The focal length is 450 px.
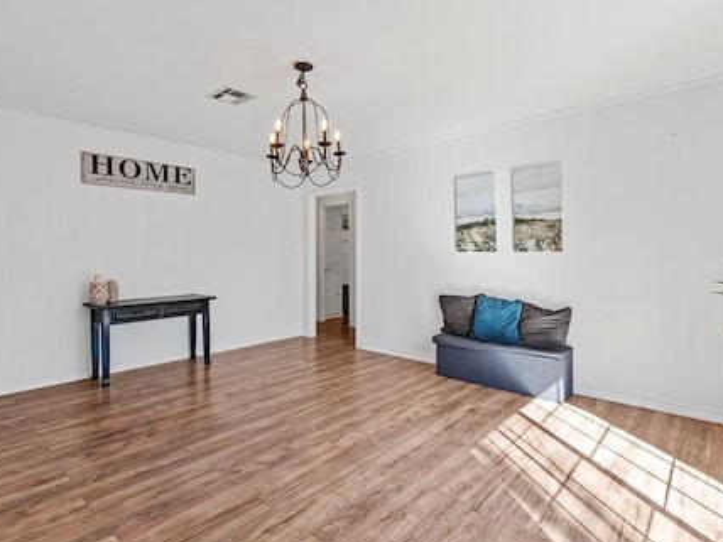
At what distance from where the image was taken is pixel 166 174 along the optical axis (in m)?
4.93

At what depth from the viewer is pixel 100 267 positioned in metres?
4.38

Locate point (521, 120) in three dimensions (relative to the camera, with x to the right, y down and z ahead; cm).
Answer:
(152, -148, 463)

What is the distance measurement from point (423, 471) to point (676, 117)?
11.1 ft

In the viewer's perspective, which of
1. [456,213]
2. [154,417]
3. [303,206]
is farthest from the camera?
[303,206]

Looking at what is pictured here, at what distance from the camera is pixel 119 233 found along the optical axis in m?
4.52

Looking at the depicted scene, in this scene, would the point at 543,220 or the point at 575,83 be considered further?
the point at 543,220

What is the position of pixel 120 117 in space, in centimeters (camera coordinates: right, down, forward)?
(-233, -148, 400)

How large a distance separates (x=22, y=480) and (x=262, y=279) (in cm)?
398

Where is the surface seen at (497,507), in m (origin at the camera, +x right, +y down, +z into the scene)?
(0.66, 1.18, 2.46)

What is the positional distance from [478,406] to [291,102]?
2.98 meters

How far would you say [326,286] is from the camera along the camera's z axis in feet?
27.8

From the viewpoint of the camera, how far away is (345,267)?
8904 millimetres

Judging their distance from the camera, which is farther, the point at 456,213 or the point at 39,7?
the point at 456,213

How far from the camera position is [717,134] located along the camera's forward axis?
3.76 metres

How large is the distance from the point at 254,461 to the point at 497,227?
3.36 m

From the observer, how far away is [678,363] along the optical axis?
398 cm

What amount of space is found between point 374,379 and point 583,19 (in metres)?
3.39

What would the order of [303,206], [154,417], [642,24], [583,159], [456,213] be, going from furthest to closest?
[303,206], [456,213], [583,159], [154,417], [642,24]

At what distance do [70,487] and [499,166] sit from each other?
4508mm

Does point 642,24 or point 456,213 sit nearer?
point 642,24

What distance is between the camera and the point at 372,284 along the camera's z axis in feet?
19.4

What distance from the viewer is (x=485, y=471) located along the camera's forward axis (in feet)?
9.24
